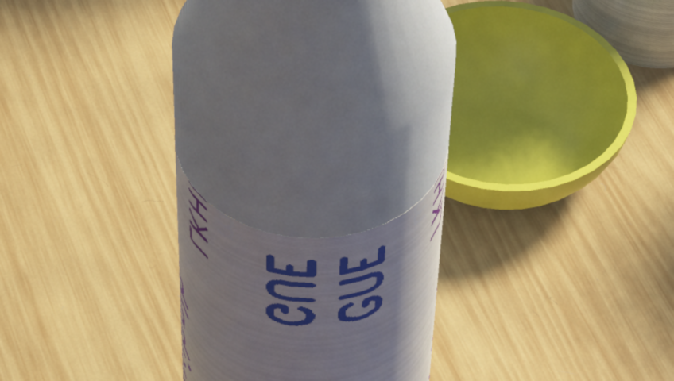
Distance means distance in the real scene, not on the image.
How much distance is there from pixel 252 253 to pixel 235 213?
14 millimetres

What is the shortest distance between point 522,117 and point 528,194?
0.063 metres

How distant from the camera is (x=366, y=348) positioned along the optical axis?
28.54 inches

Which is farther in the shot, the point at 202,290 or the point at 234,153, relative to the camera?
the point at 202,290

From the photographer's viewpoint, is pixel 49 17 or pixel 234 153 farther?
pixel 49 17

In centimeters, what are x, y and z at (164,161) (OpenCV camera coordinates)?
(-6.1, -1.0, 90.3)

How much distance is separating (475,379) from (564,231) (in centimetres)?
7.3

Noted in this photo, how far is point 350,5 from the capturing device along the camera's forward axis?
0.642 m

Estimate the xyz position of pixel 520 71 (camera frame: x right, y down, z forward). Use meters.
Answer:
(0.067, -0.043, 0.924)

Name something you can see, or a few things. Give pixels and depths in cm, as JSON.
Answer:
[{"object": "bowl", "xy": [532, 105], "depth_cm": 92.0}]

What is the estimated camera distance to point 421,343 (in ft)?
2.457

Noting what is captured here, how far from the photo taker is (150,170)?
35.45 inches

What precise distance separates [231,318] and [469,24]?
0.234 meters

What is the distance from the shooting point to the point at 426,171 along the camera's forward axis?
687 millimetres

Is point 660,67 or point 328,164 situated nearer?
point 328,164

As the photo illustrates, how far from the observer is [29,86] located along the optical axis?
92.6cm

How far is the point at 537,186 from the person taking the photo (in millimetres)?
858

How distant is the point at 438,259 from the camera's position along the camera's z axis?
0.738m
